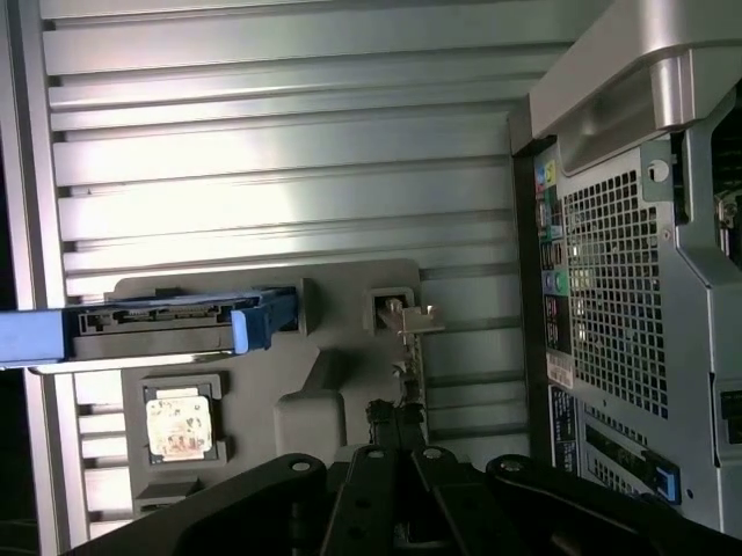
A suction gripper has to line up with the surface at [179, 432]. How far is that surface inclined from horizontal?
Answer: Around 1°.
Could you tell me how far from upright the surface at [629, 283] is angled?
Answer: Around 0°.
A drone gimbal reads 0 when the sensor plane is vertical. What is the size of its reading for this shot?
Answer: Around 89°.
